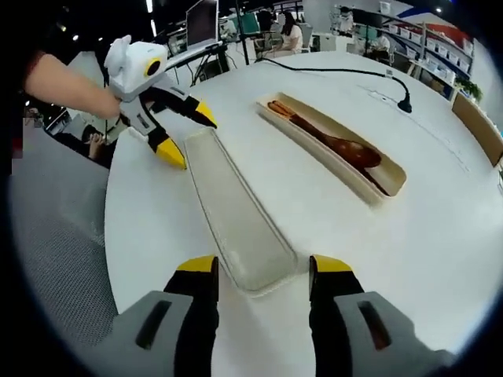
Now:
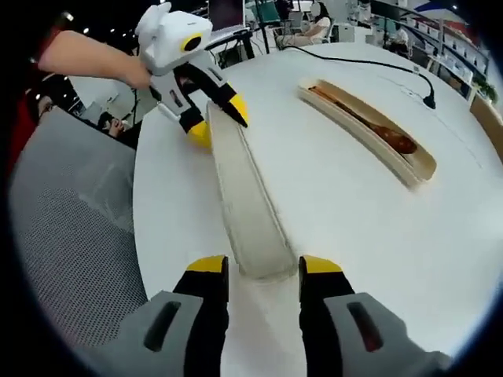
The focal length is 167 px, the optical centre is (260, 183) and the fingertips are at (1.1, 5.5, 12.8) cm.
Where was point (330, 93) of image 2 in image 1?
[289, 107]
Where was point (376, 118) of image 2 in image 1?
[335, 130]
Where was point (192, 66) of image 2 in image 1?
[155, 88]
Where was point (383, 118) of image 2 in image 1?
[342, 130]
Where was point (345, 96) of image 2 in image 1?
[303, 108]
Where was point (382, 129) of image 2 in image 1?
[340, 142]
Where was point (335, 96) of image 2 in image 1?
[294, 109]
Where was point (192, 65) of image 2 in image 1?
[156, 87]
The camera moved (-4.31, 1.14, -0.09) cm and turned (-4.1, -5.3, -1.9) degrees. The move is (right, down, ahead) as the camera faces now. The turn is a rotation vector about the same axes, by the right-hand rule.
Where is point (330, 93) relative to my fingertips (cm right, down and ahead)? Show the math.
Same point in image 1: (289, 107)
Lens distortion: too large to triangulate
Depth by eye ≈ 22.6 cm
Right of the camera ≈ 11.4 cm
Down from the camera ≈ -14.6 cm
Offset = (right, down, depth) − fingertips = (11.4, -14.6, 22.6) − (1.1, 5.5, 12.8) = (10.3, -20.1, 9.8) cm
Between the fingers? no
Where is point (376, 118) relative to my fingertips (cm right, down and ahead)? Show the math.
Same point in image 1: (335, 130)
Lens distortion: too large to triangulate
Depth by eye ≈ 17.2 cm
Right of the camera ≈ 15.7 cm
Down from the camera ≈ -8.7 cm
Offset = (right, down, depth) − fingertips = (15.7, -8.7, 17.2) − (1.1, 5.5, 12.8) = (14.6, -14.2, 4.4) cm
Between the fingers? no
